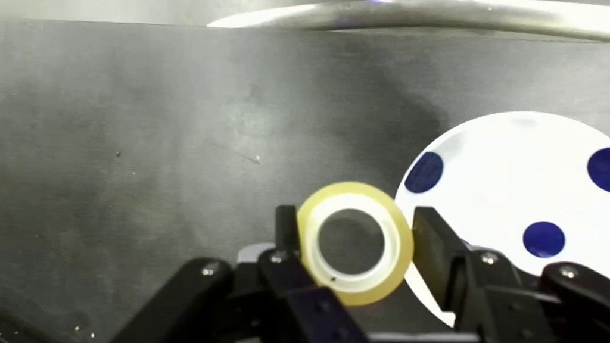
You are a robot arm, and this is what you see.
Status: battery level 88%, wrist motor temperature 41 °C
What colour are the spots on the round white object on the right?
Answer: Dark blue
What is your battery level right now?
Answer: My battery level is 88%.
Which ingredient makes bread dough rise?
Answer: Yeast
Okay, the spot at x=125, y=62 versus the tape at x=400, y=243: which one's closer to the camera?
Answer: The tape at x=400, y=243.
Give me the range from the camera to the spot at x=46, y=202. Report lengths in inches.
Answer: ~16.4 inches.
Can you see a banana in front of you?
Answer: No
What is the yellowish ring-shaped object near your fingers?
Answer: A roll of tape
